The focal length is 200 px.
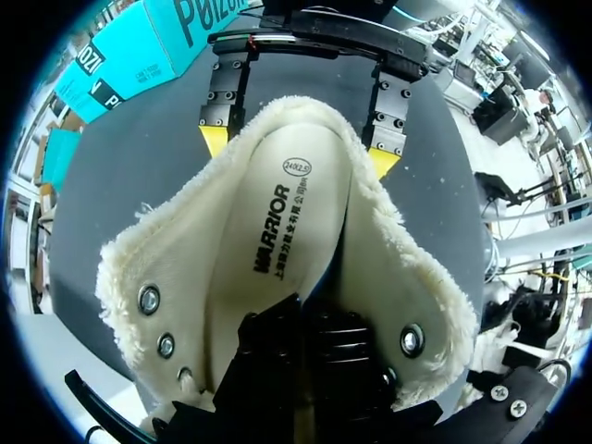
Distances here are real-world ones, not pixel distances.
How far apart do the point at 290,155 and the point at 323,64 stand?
17.6 cm

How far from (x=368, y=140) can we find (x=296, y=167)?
44mm

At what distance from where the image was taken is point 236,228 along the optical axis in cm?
10.1

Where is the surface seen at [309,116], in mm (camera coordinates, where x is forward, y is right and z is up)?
(108, 5, 70)

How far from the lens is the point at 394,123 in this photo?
0.092 metres

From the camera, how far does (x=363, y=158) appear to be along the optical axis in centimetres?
9.5

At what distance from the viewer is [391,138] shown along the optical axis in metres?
0.095

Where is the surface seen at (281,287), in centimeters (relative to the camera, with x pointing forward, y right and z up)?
(10.5, -1.1, -3.3)

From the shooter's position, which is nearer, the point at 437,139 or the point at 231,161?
the point at 231,161

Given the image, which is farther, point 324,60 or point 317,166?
point 324,60

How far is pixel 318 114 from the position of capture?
0.108 meters

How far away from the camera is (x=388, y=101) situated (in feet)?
0.288

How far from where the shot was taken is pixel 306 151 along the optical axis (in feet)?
0.350

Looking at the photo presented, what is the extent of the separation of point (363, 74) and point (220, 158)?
21.2 cm

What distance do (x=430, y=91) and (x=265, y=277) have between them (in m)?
0.312

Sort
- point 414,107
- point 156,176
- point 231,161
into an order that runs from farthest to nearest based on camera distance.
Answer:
1. point 414,107
2. point 156,176
3. point 231,161

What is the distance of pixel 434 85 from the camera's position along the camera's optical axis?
0.186 m
